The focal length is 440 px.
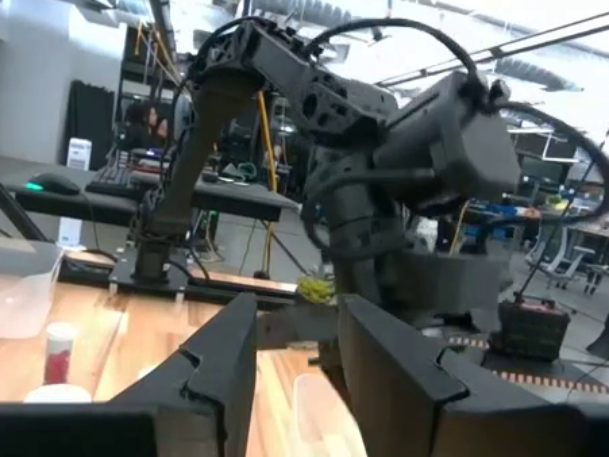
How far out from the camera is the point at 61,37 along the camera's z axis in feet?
15.03

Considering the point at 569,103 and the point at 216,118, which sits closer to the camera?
the point at 216,118

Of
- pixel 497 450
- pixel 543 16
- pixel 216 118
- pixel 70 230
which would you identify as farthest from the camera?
pixel 543 16

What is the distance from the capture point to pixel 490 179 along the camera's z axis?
10.22 inches

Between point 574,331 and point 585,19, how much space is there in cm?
247.5

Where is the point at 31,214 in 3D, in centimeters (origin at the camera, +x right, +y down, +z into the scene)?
(-64.9, -3.4, 97.5)

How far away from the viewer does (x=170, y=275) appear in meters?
0.73

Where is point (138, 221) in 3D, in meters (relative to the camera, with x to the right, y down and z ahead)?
(-0.267, -0.012, 0.677)

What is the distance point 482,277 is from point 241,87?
386 millimetres

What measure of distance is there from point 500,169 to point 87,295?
564mm

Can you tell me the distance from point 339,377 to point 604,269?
550.7 centimetres

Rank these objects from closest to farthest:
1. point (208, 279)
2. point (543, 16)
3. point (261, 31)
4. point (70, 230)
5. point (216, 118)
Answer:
point (261, 31)
point (216, 118)
point (208, 279)
point (70, 230)
point (543, 16)

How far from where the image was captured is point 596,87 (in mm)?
4627

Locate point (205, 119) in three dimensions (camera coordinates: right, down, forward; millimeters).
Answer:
(-130, -143, 565)

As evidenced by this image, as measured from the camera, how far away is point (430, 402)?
0.212 ft

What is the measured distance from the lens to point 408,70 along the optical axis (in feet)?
14.88

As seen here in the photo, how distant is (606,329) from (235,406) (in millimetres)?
4512

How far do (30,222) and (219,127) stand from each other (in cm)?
32.7

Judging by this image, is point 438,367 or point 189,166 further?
point 189,166

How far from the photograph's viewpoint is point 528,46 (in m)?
3.39

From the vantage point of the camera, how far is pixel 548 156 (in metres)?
4.96

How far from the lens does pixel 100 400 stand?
0.39m

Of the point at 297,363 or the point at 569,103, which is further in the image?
the point at 569,103
